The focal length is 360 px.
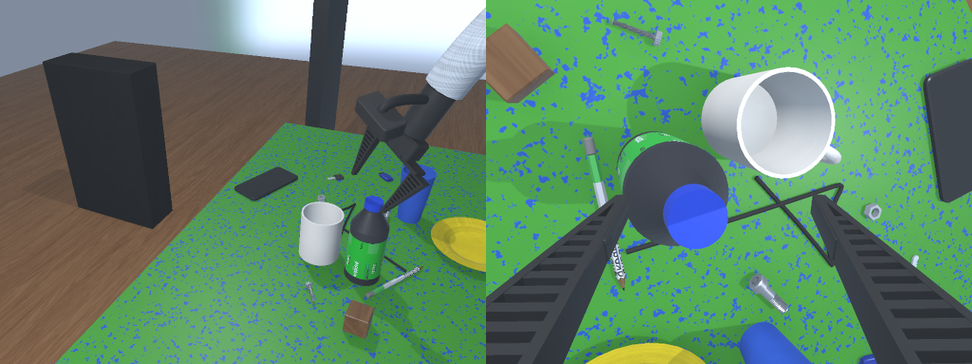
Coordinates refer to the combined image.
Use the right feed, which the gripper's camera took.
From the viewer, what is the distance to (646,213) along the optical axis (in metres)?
0.194

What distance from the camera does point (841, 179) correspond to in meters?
0.387

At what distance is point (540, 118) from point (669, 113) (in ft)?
0.333

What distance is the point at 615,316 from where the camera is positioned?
334mm

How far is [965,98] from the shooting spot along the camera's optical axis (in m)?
0.411

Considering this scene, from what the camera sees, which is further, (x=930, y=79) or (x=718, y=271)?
(x=930, y=79)

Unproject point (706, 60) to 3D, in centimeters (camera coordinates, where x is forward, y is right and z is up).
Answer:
(31.4, -2.0, 10.7)

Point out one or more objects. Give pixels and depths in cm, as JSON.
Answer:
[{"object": "pencil", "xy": [602, 200], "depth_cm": 30.1}, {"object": "nut", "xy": [875, 213], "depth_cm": 40.8}, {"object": "cube", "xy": [513, 65], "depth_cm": 23.8}, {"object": "mug", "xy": [772, 122], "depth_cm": 34.3}, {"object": "bolt", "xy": [642, 32], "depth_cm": 28.6}, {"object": "bottle", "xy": [674, 189], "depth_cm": 18.4}]

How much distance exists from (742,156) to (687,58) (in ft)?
0.384

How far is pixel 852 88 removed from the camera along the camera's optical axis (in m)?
0.369

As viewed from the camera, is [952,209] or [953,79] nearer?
[953,79]

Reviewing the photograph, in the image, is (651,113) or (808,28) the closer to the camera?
(651,113)

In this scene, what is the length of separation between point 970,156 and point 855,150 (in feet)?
0.538

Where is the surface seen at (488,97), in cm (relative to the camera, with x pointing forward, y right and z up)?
(26.7, -18.0, 6.3)

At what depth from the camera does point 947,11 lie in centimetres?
38.9

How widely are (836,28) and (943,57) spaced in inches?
5.61

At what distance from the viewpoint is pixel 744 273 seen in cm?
37.1

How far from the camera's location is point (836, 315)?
42.4 cm
